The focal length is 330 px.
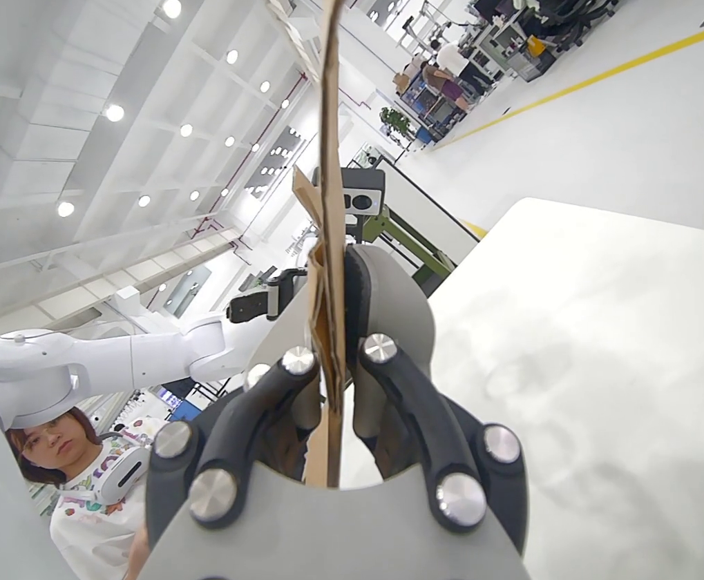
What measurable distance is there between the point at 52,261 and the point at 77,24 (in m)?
2.953

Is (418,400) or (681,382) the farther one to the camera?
(681,382)

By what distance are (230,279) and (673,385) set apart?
610.4cm

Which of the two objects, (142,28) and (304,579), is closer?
(304,579)

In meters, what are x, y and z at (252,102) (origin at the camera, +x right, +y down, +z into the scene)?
(-1.808, -3.404, 5.638)

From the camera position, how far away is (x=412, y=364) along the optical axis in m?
0.084

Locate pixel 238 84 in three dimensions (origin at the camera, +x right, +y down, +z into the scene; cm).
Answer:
(-186.9, -338.1, 507.0)

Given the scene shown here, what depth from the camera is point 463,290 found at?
0.560 metres

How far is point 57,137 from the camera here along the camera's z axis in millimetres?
3525

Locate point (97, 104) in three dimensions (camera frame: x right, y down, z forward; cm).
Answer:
(-306.8, -221.4, 362.2)

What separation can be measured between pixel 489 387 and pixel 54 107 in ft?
16.178

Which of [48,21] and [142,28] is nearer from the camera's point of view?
[48,21]

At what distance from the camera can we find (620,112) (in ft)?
4.391

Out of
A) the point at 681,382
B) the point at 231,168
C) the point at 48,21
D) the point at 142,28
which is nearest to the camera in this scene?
the point at 681,382

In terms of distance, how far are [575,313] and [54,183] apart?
5482mm

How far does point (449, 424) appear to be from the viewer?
0.070 meters

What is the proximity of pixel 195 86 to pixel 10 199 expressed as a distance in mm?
2746

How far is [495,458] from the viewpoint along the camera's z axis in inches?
2.72

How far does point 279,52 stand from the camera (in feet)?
17.438

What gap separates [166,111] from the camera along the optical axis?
14.387 feet

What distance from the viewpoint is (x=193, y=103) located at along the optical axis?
461.9 centimetres

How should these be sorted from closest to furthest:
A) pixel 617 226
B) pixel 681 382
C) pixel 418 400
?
pixel 418 400 → pixel 681 382 → pixel 617 226

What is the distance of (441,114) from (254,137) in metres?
3.867
